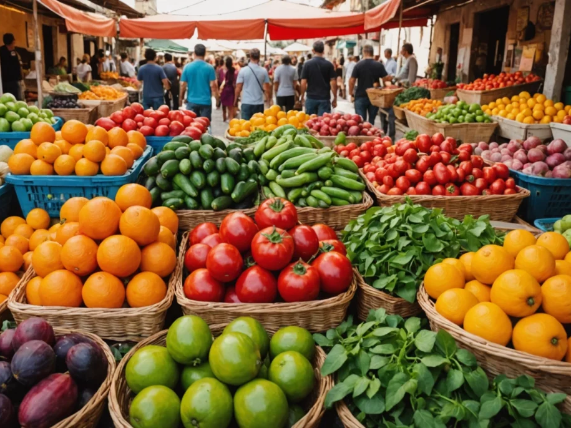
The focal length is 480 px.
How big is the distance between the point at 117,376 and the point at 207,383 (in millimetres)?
424

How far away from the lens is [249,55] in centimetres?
1012

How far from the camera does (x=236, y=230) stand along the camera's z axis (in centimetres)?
245

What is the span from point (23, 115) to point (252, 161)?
258 cm

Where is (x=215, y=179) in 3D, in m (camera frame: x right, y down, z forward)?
(-0.49, -0.24, 3.34)

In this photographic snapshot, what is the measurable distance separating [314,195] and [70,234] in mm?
1745

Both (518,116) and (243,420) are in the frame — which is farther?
(518,116)

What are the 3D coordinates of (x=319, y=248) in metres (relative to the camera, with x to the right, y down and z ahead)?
(0.18, 0.18, 2.59)

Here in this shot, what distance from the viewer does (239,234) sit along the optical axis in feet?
8.04

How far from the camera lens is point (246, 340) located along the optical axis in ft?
6.00

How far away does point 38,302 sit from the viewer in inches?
92.3

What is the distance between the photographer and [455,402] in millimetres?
1753

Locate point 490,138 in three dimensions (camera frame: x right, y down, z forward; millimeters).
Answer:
(3056, -1124, 7429)

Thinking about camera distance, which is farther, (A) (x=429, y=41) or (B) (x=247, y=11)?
(A) (x=429, y=41)

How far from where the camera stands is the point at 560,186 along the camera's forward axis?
4.09 meters

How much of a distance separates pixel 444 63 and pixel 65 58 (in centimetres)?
1299

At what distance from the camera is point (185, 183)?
332 centimetres

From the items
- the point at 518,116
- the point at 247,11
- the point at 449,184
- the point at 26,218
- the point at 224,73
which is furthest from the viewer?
the point at 224,73

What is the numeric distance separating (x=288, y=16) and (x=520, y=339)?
9.21m

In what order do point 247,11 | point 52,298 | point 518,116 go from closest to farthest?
point 52,298 → point 518,116 → point 247,11

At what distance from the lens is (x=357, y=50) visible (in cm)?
2946

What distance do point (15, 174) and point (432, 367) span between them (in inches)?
116

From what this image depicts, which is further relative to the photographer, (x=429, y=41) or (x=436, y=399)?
(x=429, y=41)
